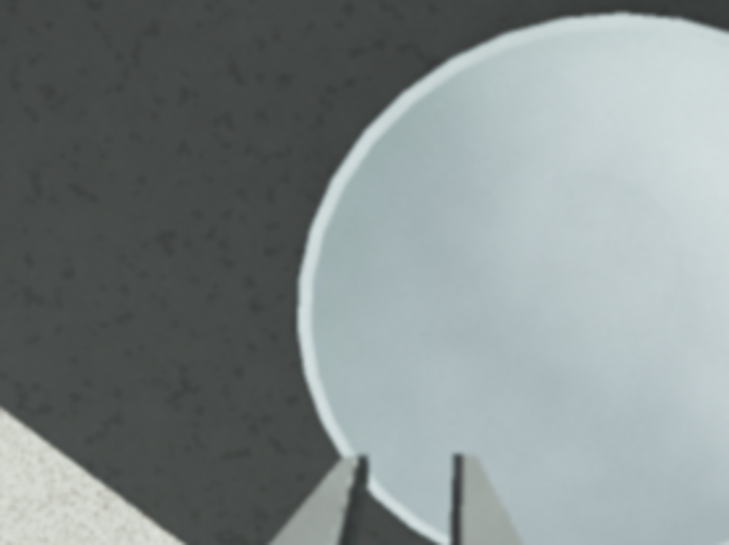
Which is at a greater distance from the camera, the spot at pixel (x=580, y=6) or the spot at pixel (x=166, y=320)?
spot at pixel (x=166, y=320)

For the log: distance between the spot at pixel (x=166, y=320) and the bowl seen at (x=607, y=292), in cm? Just the number.
14.1

Where along the depth axis is the bowl seen at (x=607, y=292), counting from the camera, in cm? Just the number.
24.1

I need the actual distance from the spot at pixel (x=389, y=326) to the spot at pixel (x=727, y=541), not the on-screen one. Answer in cm. Just the number.
11.5

